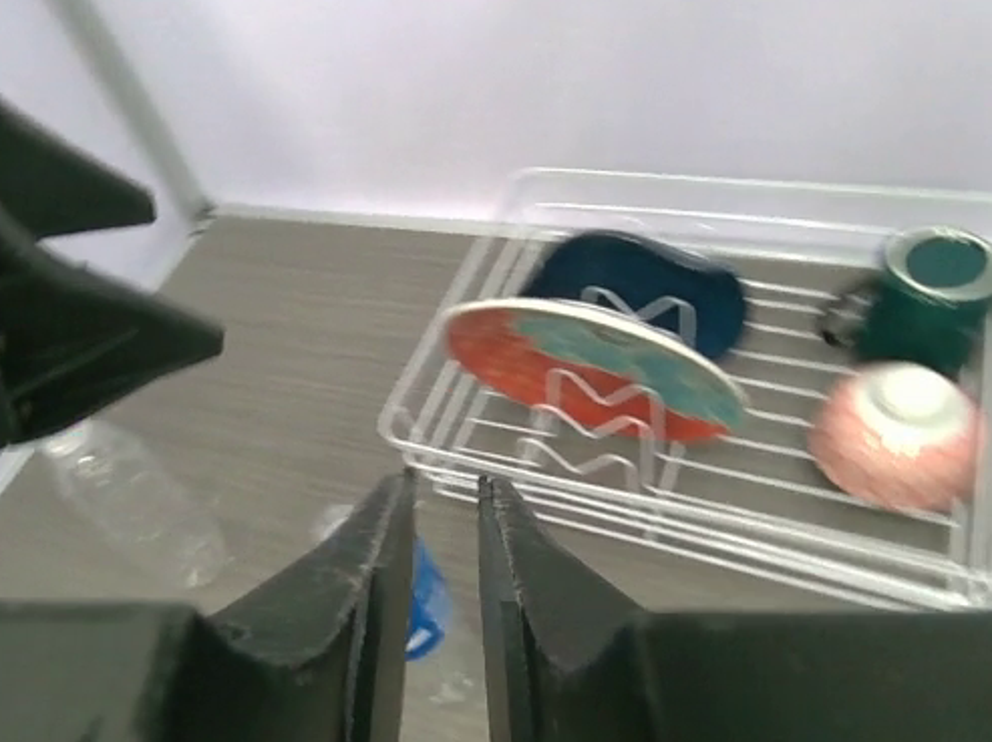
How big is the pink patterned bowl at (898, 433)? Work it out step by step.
Real span ≈ 9.7 cm
Edge pixels: (870, 501), (935, 372)
Span in pixels = √((935 - 870)² + (501 - 372)²) = 144 px
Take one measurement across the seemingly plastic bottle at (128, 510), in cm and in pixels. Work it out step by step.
Real span ≈ 6.4 cm
Edge pixels: (104, 535), (167, 473)
Span in pixels = √((167 - 104)² + (535 - 473)²) = 88 px
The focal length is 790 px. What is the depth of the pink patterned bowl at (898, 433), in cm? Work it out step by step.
Distance from the camera = focal length · real span / span in pixels = 790 · 9.7 / 144 = 53.2 cm
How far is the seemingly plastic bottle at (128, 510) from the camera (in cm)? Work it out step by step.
Distance from the camera = focal length · real span / span in pixels = 790 · 6.4 / 88 = 57.5 cm
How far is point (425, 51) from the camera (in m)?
0.73
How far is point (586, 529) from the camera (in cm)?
60.7
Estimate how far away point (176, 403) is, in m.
0.80
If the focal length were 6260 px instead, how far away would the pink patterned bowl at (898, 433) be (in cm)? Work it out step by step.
Distance from the camera = focal length · real span / span in pixels = 6260 · 9.7 / 144 = 421.7 cm
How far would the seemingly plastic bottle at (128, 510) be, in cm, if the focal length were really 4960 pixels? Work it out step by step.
Distance from the camera = focal length · real span / span in pixels = 4960 · 6.4 / 88 = 360.7 cm
